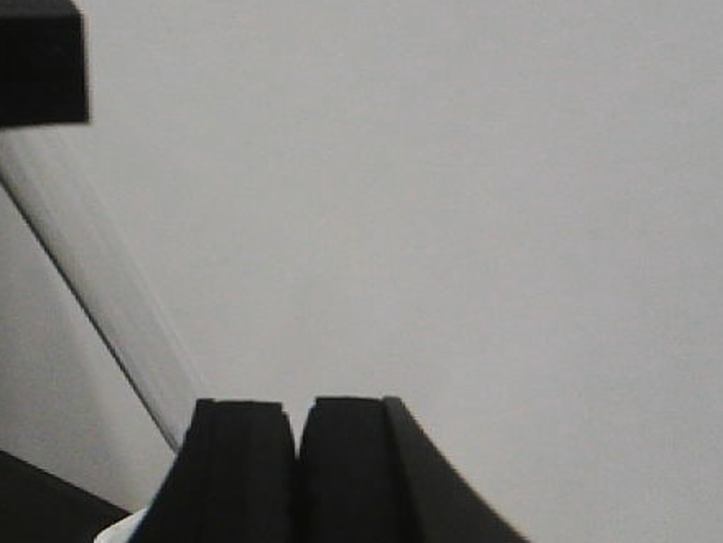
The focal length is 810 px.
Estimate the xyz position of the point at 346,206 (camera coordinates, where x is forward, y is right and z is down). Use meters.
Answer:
(0.752, -0.013, -0.060)

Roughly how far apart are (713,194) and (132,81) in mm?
566

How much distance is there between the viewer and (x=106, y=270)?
898 millimetres

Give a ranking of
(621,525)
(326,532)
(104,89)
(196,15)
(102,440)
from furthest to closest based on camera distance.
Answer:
(102,440), (104,89), (196,15), (621,525), (326,532)

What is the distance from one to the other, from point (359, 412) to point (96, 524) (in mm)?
916

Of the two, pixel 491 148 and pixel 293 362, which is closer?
pixel 491 148

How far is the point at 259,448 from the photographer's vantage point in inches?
3.86

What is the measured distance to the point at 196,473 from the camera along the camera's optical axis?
3.68 inches

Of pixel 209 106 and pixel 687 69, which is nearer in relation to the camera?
pixel 687 69

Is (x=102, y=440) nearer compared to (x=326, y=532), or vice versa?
(x=326, y=532)

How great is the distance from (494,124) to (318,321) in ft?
0.819

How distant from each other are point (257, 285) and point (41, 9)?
2.215 ft

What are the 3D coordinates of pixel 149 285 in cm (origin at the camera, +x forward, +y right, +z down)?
(87.3, -23.1, 1.6)

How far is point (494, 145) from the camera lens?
0.682m

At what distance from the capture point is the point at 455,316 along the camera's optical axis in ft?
2.361

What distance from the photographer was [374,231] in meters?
0.742

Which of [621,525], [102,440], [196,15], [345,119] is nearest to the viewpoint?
[621,525]

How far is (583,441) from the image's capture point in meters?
0.686

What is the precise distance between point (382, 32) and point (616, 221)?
254 millimetres

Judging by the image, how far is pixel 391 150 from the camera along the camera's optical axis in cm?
72.4

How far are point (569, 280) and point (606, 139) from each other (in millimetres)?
115

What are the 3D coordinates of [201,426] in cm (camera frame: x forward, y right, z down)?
(10.5, -2.1, 2.0)

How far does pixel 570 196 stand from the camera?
2.170 feet
